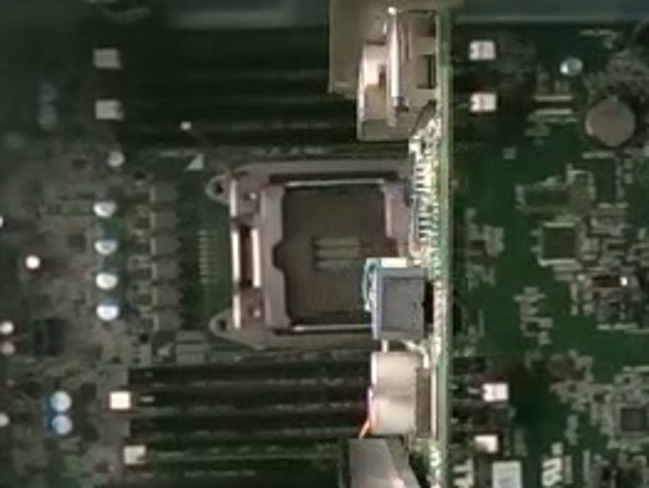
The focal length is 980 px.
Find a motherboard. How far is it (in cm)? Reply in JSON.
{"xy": [154, 372], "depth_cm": 39.4}
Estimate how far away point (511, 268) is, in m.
0.402
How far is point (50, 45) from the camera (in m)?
0.389
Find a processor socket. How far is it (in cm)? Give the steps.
Position in the image: (308, 219)
Endpoints: (307, 162), (311, 348)
Size in pixels = √((311 − 307)² + (348 − 162)²) = 186 px
Actual size ≈ 7.5 cm
Depth = focal length × actual size ÷ size in pixels = 980 × 7.5 ÷ 186 = 39.5 cm
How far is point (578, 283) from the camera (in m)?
0.403
